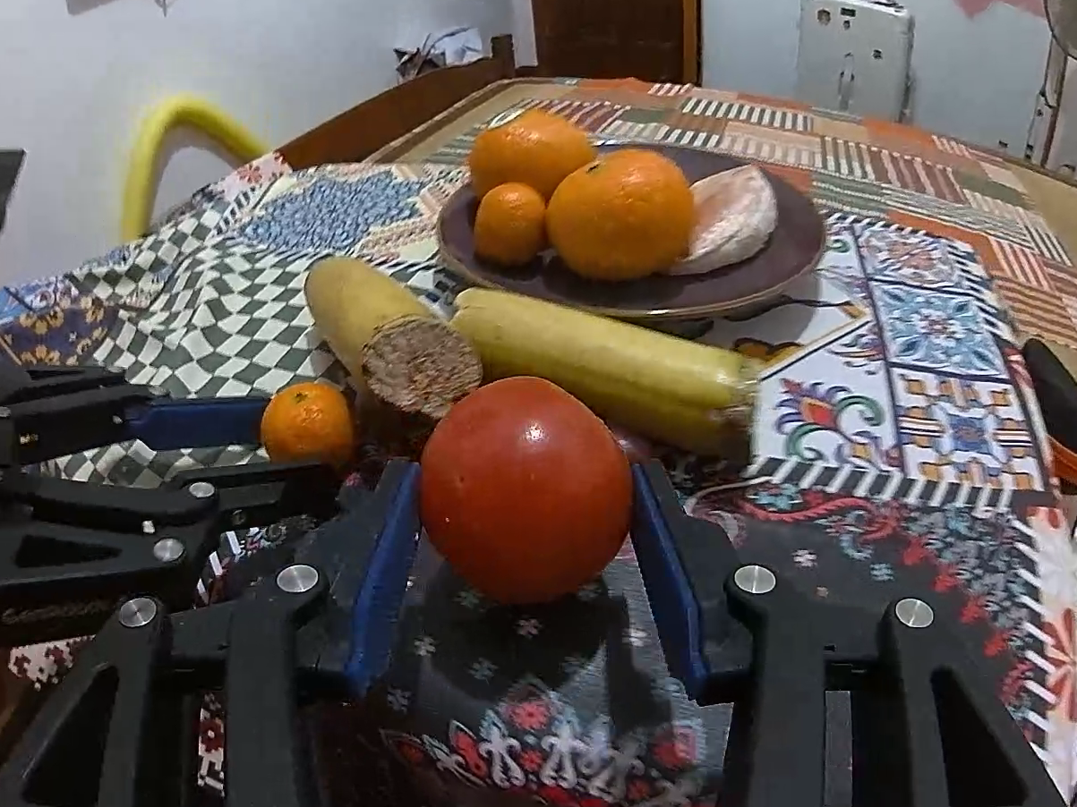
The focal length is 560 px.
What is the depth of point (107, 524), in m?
0.101
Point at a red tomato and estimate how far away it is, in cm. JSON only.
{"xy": [524, 471], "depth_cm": 10.4}
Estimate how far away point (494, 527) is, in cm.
10.3
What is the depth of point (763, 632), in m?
0.062
